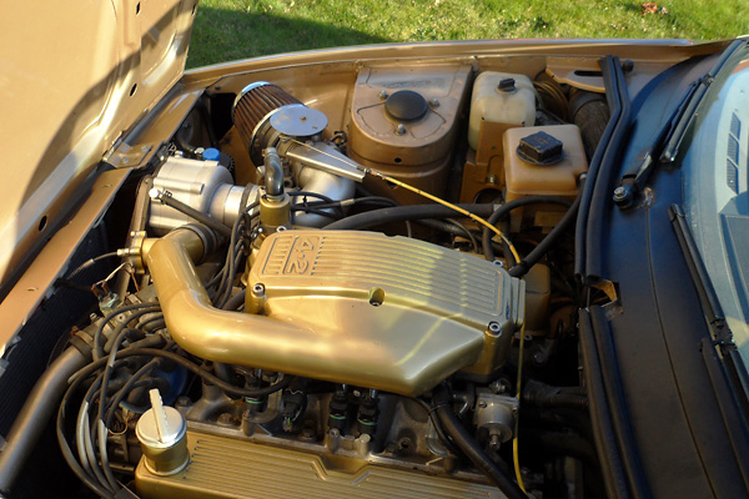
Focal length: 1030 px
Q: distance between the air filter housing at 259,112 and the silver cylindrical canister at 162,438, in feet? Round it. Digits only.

2

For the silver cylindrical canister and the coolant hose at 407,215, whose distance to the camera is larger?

coolant hose

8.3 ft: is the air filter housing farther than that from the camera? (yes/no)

No.

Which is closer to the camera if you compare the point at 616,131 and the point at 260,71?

point at 616,131

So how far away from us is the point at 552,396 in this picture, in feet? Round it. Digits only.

4

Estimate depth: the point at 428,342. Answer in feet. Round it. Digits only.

4

